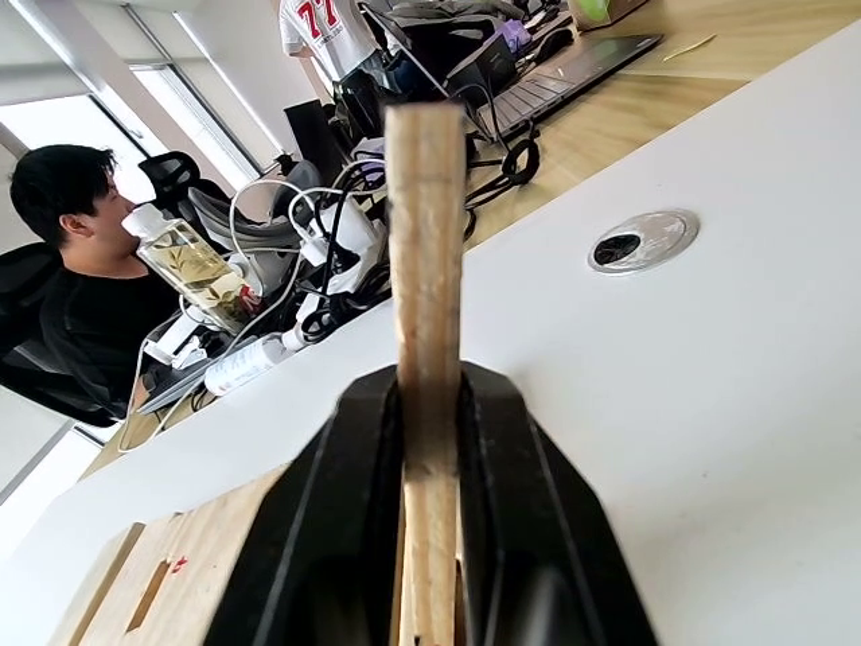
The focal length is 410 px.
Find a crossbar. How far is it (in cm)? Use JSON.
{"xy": [424, 269], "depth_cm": 7.6}
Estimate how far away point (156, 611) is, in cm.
19.9
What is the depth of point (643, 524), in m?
0.13
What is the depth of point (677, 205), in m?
0.25
